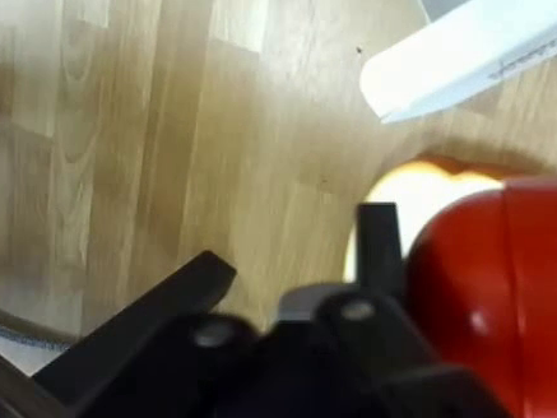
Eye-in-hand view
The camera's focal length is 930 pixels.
distance from camera to point (451, 179) = 0.360 metres
point (479, 19) camera range = 0.208 metres
nearer of point (264, 119) and point (395, 296) = point (395, 296)
